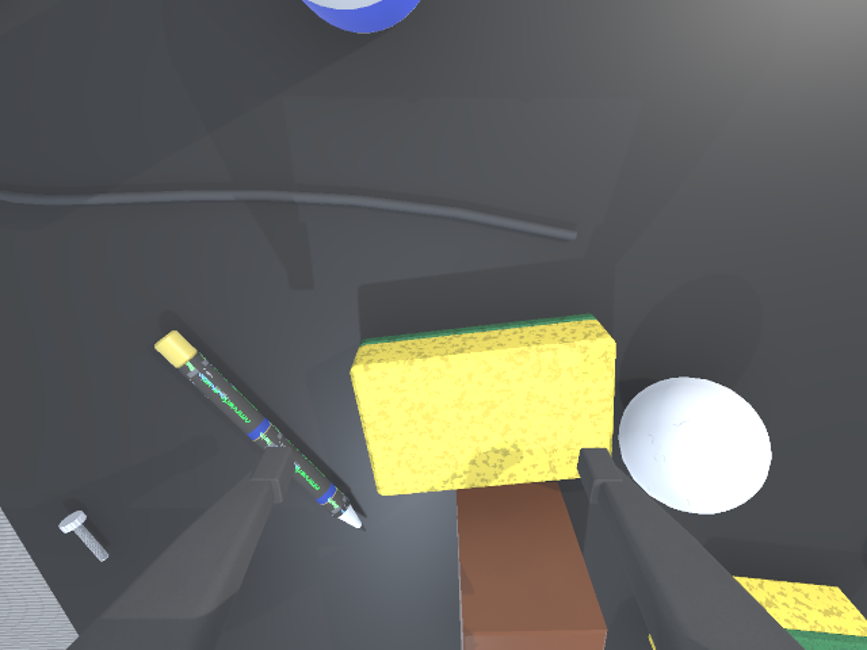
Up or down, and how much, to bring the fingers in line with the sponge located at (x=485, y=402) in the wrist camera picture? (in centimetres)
Up 0.7 cm
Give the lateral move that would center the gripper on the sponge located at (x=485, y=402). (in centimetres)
Right 2.1 cm
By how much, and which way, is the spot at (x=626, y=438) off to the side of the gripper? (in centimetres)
Right 8.5 cm
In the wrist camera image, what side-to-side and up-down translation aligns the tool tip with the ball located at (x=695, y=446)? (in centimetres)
Right 10.1 cm, up 0.3 cm
